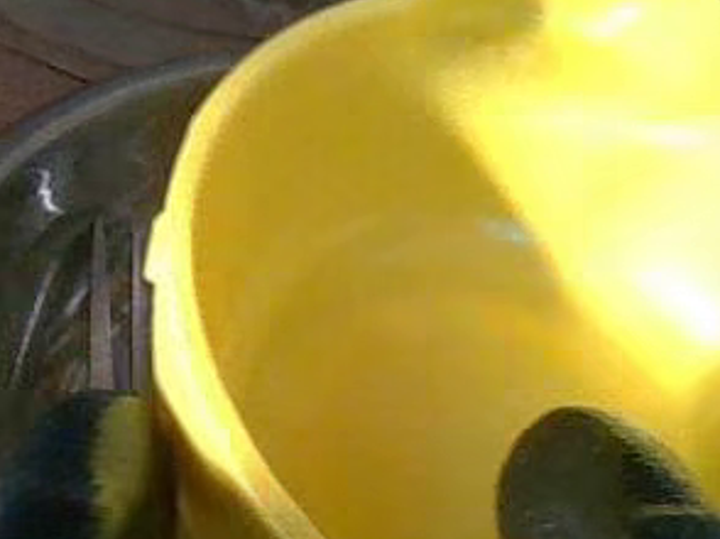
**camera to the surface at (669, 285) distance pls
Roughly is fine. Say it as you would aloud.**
one hundred seventy-six millimetres

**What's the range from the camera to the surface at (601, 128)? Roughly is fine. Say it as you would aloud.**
one hundred seventy-four millimetres

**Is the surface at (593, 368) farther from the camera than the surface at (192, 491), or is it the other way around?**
the surface at (593, 368)

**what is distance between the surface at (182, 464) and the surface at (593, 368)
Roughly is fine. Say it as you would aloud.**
one hundred millimetres

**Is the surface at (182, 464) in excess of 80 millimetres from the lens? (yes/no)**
yes

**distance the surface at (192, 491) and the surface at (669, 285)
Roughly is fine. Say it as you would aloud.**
one hundred seven millimetres

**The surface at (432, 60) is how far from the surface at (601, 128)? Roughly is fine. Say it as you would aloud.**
thirty-three millimetres

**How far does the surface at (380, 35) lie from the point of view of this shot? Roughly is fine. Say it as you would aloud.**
one hundred fifty-two millimetres

